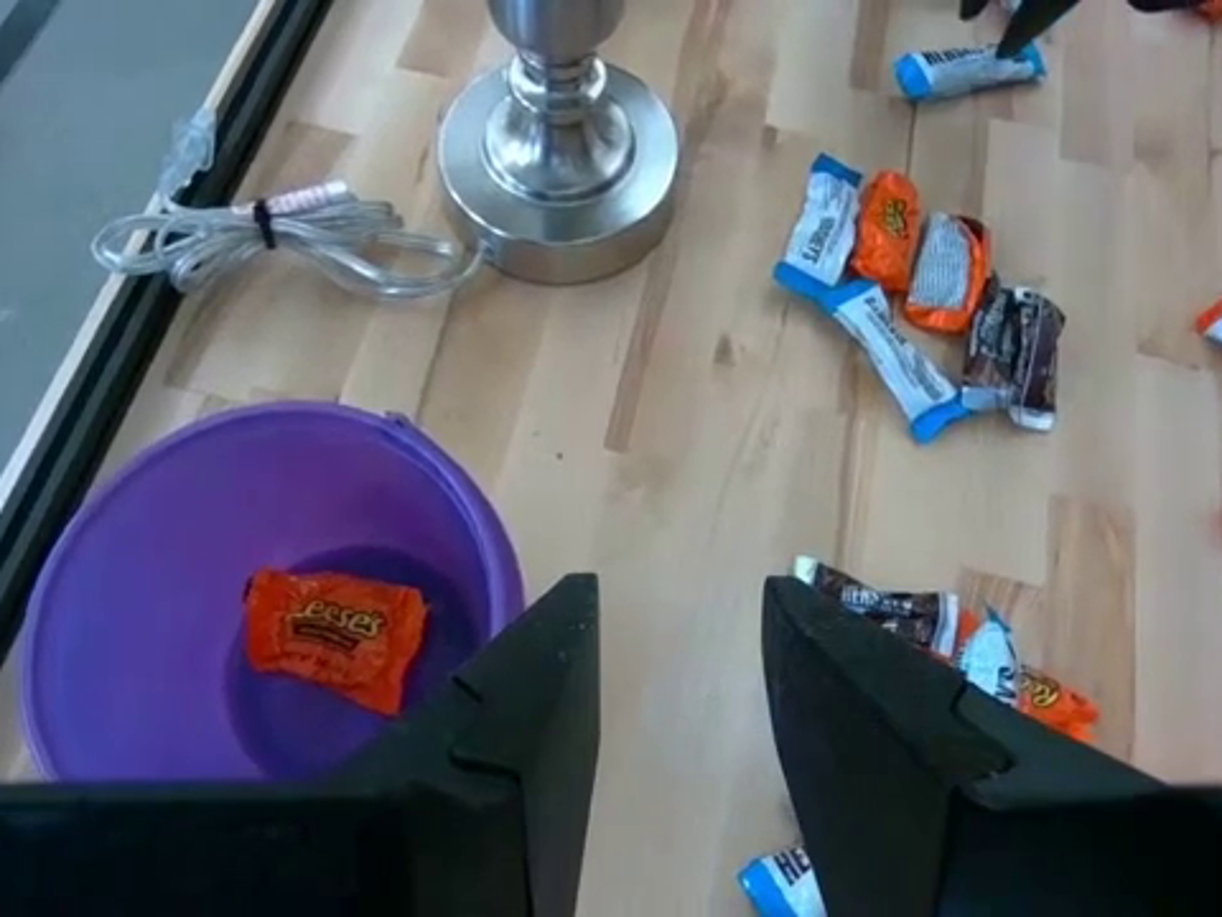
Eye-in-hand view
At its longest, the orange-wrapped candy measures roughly 8 cm.
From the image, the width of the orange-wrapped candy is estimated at 5 cm.
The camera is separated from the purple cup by 30 cm.
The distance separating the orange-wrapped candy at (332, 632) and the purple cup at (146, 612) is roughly 7 cm.
